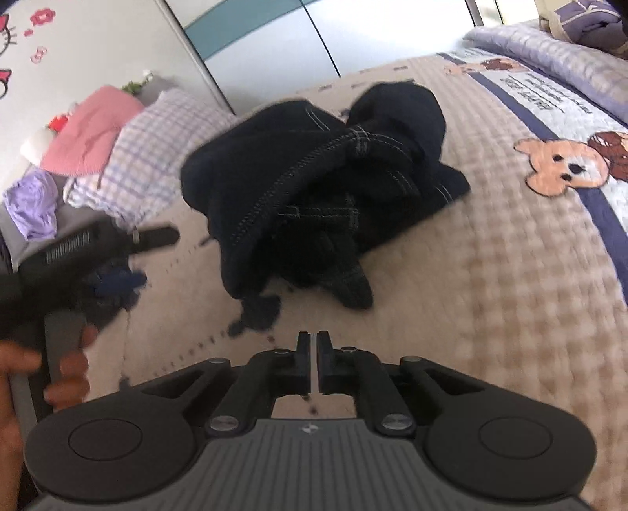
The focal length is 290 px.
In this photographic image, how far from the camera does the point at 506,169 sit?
0.25 meters

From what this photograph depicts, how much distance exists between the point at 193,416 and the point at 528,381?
0.18m

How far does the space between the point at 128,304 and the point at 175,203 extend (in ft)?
1.26

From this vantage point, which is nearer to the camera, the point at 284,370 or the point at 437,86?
the point at 284,370

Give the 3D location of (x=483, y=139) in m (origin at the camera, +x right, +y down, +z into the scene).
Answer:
(0.233, -0.170, 0.314)

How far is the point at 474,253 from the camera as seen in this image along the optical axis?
211 mm

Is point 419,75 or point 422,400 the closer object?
point 422,400

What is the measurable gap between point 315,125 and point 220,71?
5.815 feet

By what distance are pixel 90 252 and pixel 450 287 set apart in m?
0.25

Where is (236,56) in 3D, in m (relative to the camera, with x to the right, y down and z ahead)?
(-0.455, -1.315, 1.444)

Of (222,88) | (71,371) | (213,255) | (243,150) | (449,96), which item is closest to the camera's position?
(71,371)

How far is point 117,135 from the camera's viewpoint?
74.0 cm

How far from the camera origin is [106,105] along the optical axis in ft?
2.46

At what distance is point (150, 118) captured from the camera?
0.80 meters

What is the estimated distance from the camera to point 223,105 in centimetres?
170.9

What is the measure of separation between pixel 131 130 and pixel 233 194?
829 mm

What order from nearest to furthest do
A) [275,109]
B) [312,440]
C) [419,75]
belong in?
[312,440] < [275,109] < [419,75]

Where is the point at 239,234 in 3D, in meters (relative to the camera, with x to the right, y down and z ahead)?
(-0.056, -0.026, 0.229)

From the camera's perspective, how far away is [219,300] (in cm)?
31.2

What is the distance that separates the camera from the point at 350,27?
3.879 feet

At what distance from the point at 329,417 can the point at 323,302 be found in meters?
0.10

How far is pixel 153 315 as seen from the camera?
0.36m

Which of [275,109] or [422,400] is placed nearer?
[422,400]
